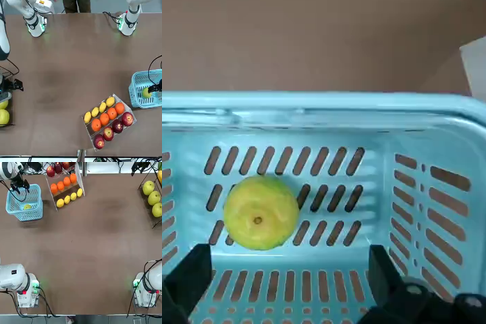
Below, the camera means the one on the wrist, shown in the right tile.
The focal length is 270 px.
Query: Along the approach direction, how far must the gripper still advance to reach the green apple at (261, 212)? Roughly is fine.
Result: About 118 millimeters
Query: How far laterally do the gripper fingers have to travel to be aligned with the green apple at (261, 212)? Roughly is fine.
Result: Left by 39 millimeters
